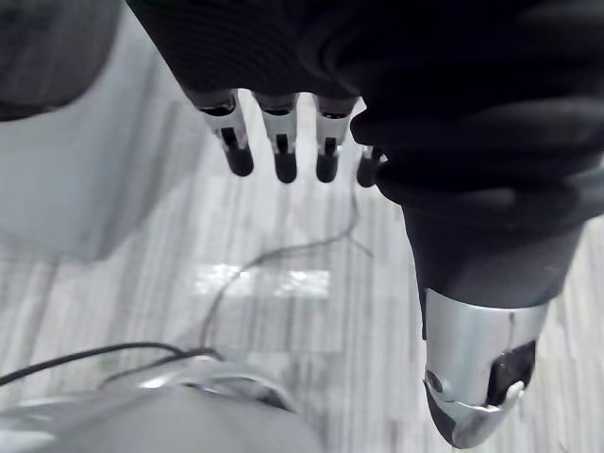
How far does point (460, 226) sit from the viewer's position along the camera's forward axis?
72 millimetres

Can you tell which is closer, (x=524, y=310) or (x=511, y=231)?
(x=511, y=231)

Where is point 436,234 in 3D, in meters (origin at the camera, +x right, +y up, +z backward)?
(0.035, 0.000, -0.079)

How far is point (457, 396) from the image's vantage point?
0.124 m

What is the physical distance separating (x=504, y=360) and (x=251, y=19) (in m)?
0.138

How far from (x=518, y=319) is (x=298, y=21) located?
109 mm

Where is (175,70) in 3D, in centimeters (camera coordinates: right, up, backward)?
(-4.2, 5.1, -8.9)

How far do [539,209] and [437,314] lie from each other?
0.053 metres

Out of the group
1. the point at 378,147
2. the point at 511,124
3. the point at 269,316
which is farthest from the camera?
the point at 269,316

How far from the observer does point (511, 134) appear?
0.182ft

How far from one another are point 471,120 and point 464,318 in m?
0.069

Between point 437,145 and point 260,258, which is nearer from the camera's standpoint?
point 437,145

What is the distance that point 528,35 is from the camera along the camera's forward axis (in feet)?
0.150

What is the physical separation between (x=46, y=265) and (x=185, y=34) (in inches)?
25.51

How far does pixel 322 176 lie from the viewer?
189mm

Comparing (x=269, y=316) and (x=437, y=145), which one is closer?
(x=437, y=145)

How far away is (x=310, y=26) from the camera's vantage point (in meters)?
0.061

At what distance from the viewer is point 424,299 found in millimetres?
102

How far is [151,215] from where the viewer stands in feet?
1.912

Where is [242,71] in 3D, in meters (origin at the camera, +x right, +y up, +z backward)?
(-0.020, 0.048, -0.084)

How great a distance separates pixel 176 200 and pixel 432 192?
0.617 meters

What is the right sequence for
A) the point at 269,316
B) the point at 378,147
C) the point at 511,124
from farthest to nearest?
the point at 269,316
the point at 378,147
the point at 511,124

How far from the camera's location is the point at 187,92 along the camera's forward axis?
10.1cm
